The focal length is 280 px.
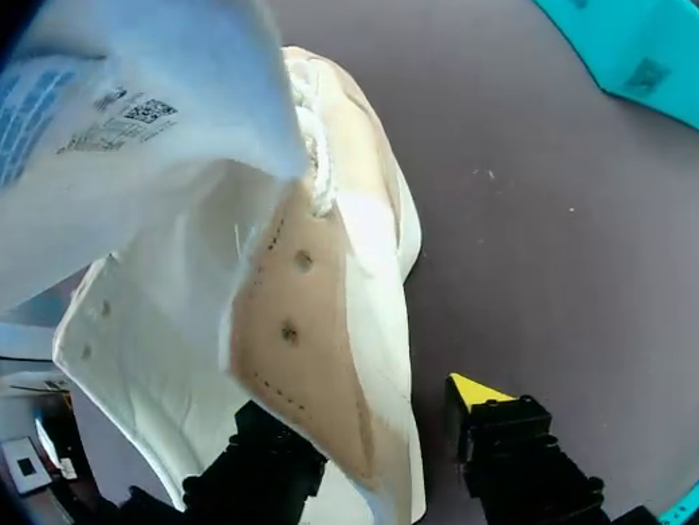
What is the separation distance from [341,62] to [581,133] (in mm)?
197

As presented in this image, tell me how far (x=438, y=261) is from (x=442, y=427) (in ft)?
0.29

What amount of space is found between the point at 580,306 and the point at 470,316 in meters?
0.07

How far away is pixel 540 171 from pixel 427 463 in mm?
187

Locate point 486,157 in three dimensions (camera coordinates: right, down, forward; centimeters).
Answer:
(8.1, -6.5, 14.9)

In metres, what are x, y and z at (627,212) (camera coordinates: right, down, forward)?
(0.185, -0.037, 0.119)

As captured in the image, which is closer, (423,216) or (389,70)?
(423,216)

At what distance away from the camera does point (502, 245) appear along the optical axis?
13.7 centimetres

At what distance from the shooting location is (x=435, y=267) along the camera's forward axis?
0.14 metres

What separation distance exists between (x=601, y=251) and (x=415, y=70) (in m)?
0.18

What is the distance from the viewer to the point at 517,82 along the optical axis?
157mm

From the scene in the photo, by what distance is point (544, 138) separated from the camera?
144 mm

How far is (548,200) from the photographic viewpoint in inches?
5.33

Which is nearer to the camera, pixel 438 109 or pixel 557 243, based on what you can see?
pixel 557 243

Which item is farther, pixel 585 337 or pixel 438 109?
pixel 438 109

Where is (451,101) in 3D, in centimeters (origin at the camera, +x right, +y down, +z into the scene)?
(6.6, -11.3, 16.3)

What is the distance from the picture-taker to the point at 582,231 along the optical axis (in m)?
0.13

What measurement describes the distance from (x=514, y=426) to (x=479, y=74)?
22.5cm

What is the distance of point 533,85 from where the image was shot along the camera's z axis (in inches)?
6.05

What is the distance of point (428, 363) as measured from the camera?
13.3 cm

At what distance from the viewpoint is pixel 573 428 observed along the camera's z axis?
103mm
